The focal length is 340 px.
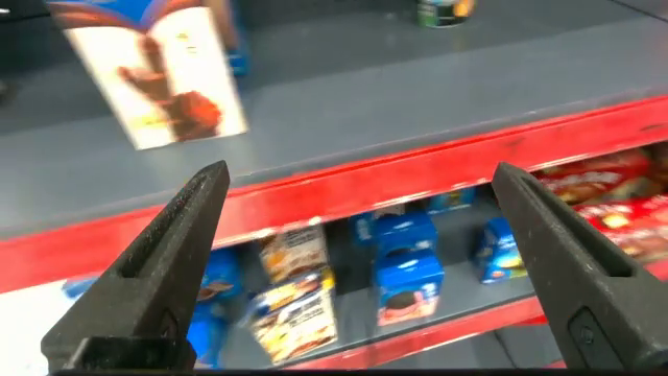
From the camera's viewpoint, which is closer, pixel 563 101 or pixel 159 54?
pixel 159 54

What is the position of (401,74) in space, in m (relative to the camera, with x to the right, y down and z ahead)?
(0.059, -0.103, 0.306)

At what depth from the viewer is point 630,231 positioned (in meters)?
0.533

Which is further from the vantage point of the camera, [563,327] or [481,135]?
[481,135]

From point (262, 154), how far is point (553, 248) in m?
0.188

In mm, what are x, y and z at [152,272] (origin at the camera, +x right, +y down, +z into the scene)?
(-42, 19, 78)

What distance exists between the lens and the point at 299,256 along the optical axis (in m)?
0.545

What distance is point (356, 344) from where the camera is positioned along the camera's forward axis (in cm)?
52.2

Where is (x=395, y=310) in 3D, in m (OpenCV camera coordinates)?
(0.090, 0.179, 0.509)

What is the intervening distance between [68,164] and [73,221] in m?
0.064

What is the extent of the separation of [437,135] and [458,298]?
1.341 ft

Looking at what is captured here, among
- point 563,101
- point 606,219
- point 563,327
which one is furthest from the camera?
point 606,219

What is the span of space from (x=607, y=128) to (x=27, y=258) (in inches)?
16.37

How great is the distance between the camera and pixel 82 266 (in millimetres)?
219

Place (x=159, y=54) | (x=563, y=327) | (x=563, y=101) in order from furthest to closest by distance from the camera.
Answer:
(x=563, y=101) > (x=159, y=54) > (x=563, y=327)

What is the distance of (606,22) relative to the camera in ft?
1.121

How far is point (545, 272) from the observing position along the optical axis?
93 mm

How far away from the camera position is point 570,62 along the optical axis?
11.72 inches

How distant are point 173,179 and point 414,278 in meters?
0.349

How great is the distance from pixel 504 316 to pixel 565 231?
566 mm

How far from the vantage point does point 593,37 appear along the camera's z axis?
0.324m

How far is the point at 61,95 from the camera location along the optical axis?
0.321m

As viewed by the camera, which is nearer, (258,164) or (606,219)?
(258,164)
